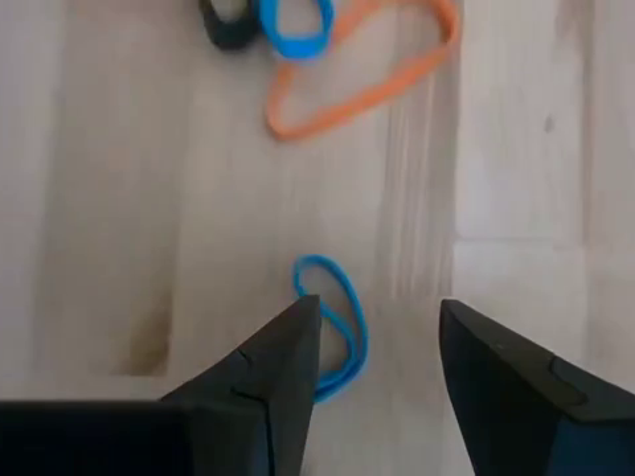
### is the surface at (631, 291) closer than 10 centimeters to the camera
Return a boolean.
false

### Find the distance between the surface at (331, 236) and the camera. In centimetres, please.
14.6 centimeters

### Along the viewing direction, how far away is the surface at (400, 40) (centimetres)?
14.9 centimeters

